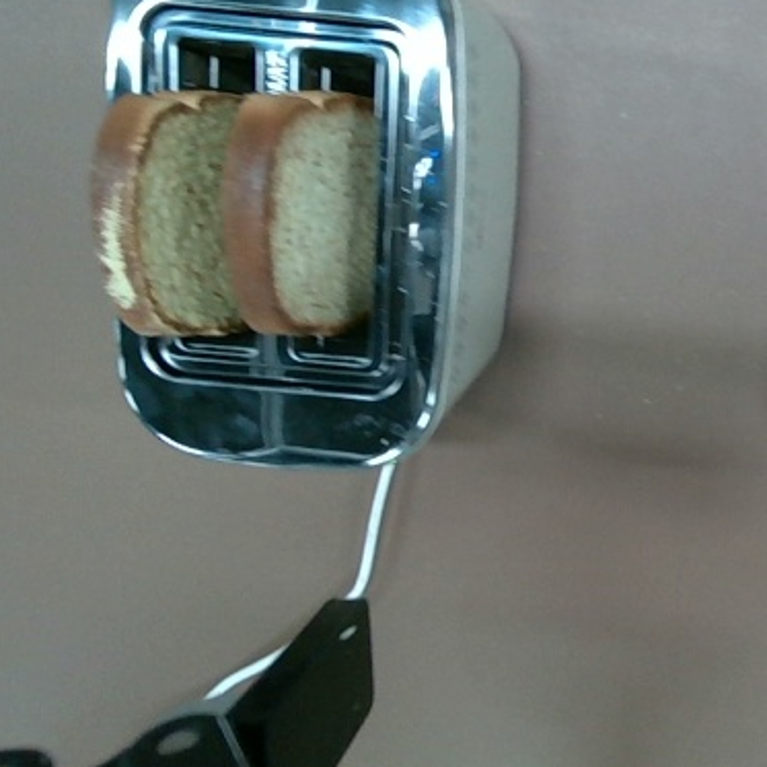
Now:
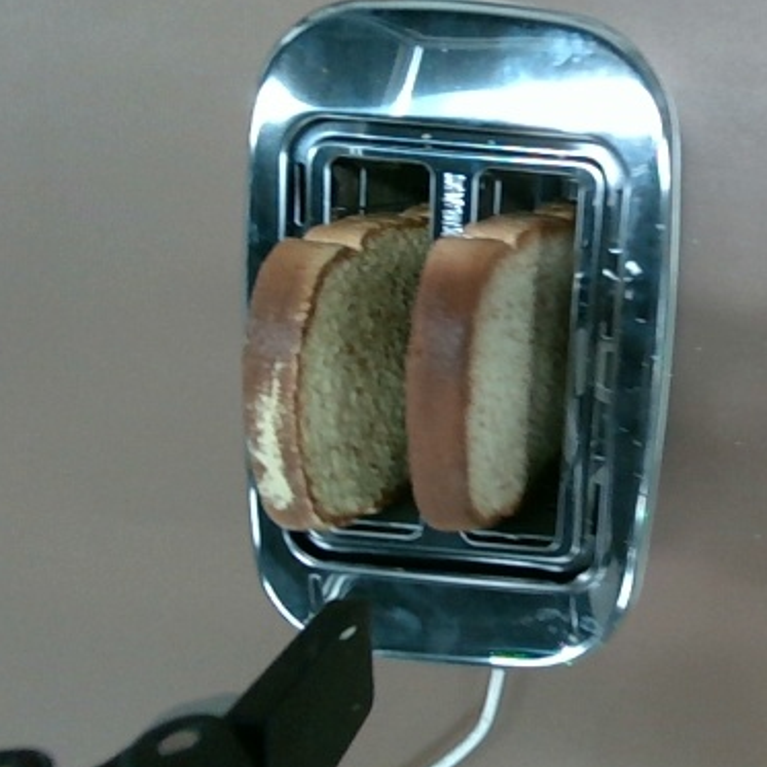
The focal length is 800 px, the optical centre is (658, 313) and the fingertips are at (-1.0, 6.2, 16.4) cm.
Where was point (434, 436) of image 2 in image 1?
[244, 243]
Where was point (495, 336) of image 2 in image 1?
[302, 174]
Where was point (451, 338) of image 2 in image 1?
[256, 164]
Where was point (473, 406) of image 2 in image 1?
[278, 223]
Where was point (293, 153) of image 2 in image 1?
[145, 34]
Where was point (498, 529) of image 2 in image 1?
[320, 348]
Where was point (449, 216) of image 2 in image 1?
[274, 87]
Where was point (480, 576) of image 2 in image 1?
[305, 388]
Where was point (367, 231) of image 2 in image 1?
[205, 96]
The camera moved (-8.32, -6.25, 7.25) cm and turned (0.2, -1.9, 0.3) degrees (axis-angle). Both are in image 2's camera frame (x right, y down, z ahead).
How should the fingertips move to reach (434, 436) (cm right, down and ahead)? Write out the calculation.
Match in image 1: (244, 243)
Lens distortion: small
With the camera's turn undone = (244, 243) rotated by (-0.2, 1.9, -0.3) degrees = (277, 249)
Parallax in y = 249 - 436 = -187 px
Pixels from centre = 249 - 313 = -64 px
Depth = (focal length · move down - pixels from centre · move ahead) / parallax = (800 · (-6.25) - (-64) · 7.25) / (-187) = (-5000 - (-464)) / (-187) = -4536 / (-187) = 24.3 cm
Right of the camera = (x - centre x) · depth / focal length = (434 - 658) · 24.3 / 800 = -6.8 cm
Down from the camera = (y - centre y) · depth / focal length = (436 - 313) · 24.3 / 800 = 3.7 cm
From the fingertips = (right, down, depth) - fingertips = (-6.8, 3.7, 24.3) - (-1.0, 6.2, 16.4) = (-5.8, -2.5, 7.9) cm
Would closing now pinch that exact spot? no
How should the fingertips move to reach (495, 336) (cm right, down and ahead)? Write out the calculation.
Match in image 1: (302, 174)
Lens distortion: small
With the camera's turn undone = (302, 174) rotated by (-0.2, 1.9, -0.3) degrees = (333, 181)
Parallax in x = 333 - 495 = -162 px
Pixels from centre = 333 - 658 = -325 px
Depth = (focal length · move right - pixels from centre · move ahead) / parallax = (800 · (-8.32) - (-325) · 7.25) / (-162) = (-6656 - (-2356.25)) / (-162) = -4299.75 / (-162) = 26.5 cm
Right of the camera = (x - centre x) · depth / focal length = (495 - 658) · 26.5 / 800 = -5.4 cm
Down from the camera = (y - centre y) · depth / focal length = (336 - 313) · 26.5 / 800 = 0.8 cm
From the fingertips = (right, down, depth) - fingertips = (-5.4, 0.8, 26.5) - (-1.0, 6.2, 16.4) = (-4.4, -5.4, 10.1) cm
Would closing now pinch that exact spot? no
